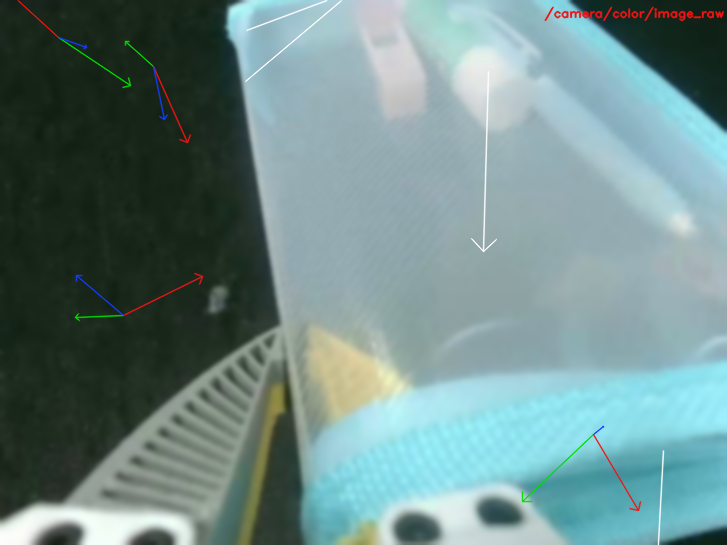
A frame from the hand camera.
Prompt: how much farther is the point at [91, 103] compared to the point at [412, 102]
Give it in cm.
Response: 6.1 cm.

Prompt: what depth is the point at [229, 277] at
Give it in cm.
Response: 26.3 cm.

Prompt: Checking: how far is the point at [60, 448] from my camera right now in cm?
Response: 25.5 cm.

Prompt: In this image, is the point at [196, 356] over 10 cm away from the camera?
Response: Yes.

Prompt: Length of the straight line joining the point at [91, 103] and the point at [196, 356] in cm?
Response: 14.3 cm.

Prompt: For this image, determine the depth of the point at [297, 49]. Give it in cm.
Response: 23.7 cm.

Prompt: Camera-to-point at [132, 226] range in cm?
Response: 26.6 cm.

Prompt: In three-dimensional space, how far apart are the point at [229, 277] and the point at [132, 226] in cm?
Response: 5.6 cm.

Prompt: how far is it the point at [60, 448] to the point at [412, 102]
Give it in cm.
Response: 22.8 cm.

